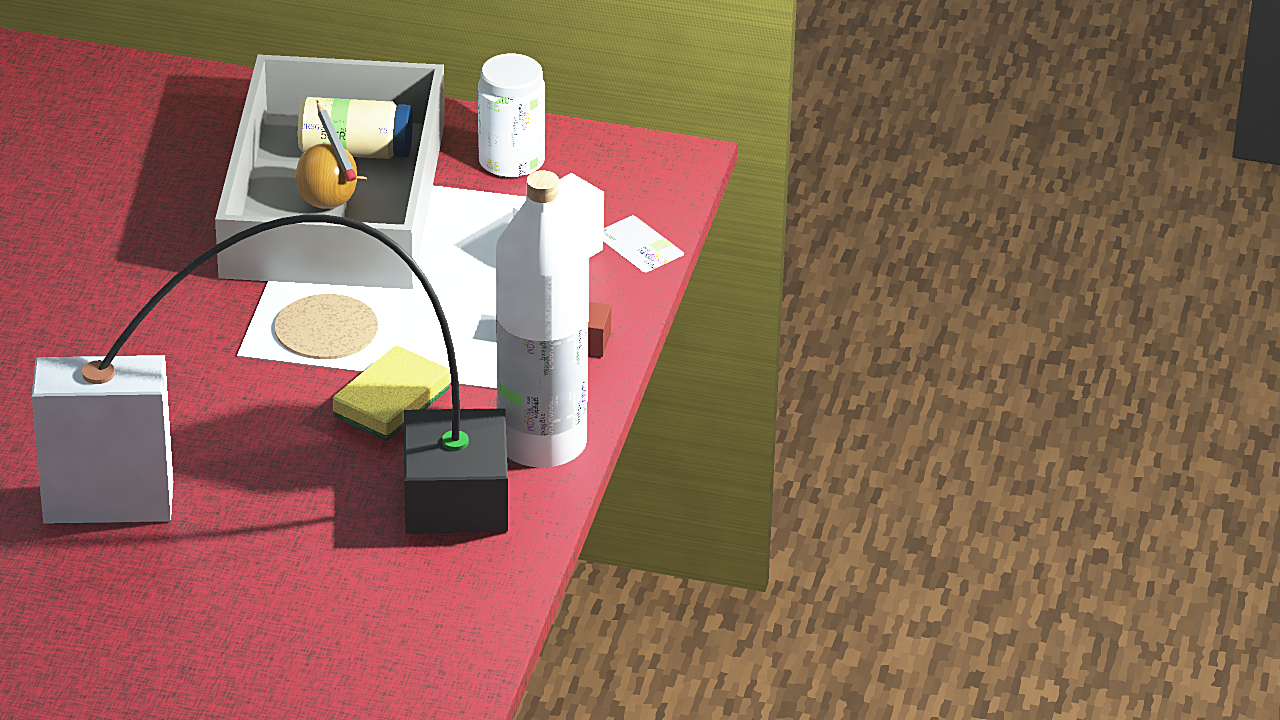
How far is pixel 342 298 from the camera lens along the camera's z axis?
167.48 inches

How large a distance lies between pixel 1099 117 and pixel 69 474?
7.991 feet

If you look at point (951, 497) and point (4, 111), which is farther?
point (951, 497)

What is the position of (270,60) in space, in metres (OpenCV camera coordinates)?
(-0.394, -0.320, 4.467)

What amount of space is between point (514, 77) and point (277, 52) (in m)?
0.572

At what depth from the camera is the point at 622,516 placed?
516.5 cm

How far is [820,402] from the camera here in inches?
215.83

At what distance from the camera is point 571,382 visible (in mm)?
4006

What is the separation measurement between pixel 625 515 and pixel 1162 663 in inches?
26.81

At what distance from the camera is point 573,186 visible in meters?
4.294

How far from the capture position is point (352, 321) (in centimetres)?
422.4

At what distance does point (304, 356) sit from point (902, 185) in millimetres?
1844

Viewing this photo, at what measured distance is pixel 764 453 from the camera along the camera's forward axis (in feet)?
16.564

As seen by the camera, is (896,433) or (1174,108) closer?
(896,433)

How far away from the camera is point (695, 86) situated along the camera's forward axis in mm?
4748

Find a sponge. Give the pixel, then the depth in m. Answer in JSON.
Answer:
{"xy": [390, 392], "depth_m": 4.100}

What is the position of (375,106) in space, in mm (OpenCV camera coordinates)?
(-279, -268, 4420)

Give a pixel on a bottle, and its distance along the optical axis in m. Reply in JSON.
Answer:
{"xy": [542, 328], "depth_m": 3.952}

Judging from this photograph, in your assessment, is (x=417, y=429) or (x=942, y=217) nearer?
(x=417, y=429)
